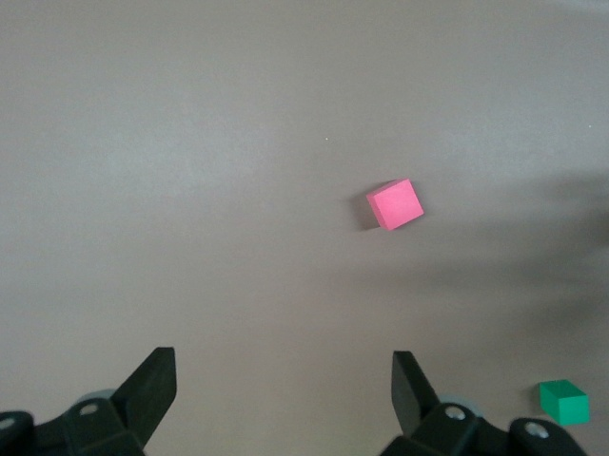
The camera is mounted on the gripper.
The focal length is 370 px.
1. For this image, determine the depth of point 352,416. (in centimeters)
Maybe 66.1cm.
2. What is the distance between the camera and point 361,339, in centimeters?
Close to 64.2cm.
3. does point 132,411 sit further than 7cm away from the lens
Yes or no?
yes
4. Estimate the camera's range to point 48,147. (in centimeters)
59.4cm or so.
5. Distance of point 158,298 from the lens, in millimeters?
I'd say 628mm.
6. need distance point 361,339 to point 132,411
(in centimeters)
Around 56.2cm.
